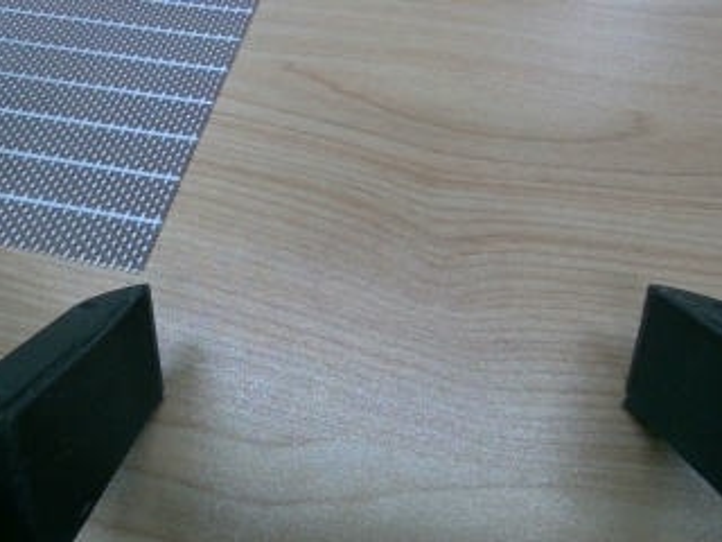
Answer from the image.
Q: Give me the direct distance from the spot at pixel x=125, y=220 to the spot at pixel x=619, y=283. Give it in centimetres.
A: about 11.4 centimetres
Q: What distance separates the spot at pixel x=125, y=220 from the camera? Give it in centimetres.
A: about 11.4 centimetres
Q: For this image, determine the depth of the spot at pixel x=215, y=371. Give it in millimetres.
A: about 99 millimetres
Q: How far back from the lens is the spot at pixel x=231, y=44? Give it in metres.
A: about 0.140 metres
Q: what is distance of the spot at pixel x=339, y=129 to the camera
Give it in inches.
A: about 5.0 inches
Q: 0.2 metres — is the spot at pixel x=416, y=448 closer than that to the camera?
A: yes
